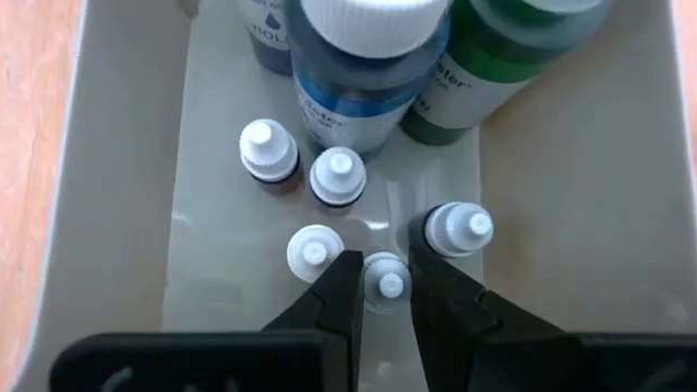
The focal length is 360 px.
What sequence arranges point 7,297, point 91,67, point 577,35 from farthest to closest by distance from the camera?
point 7,297 > point 91,67 > point 577,35

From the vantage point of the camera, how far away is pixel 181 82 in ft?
0.46

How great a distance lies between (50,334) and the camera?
84 mm

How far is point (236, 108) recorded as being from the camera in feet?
0.46

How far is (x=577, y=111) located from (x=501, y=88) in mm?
24

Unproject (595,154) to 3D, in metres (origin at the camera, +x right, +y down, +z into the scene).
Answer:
(0.061, -0.010, 0.087)

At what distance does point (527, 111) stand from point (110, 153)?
0.423 ft

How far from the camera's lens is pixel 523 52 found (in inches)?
2.85

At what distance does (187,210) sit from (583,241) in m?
0.13

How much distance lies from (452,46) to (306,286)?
94 mm

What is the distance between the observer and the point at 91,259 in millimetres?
97

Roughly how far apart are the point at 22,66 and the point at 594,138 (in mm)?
198

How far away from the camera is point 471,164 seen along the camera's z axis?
14.7cm

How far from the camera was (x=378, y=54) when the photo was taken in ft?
0.21

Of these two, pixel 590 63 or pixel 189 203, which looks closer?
pixel 590 63

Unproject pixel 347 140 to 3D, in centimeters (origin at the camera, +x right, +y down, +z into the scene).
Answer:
(0.0, -1.7, 10.5)

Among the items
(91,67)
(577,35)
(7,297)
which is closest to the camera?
(577,35)

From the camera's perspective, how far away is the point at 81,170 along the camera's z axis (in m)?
0.09

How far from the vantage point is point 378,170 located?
0.14 meters

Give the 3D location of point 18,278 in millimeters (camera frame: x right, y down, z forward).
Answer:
(-119, 30, 127)

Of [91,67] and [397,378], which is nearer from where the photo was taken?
[91,67]

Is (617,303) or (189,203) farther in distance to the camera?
(189,203)

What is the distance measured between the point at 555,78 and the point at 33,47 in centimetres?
18.9
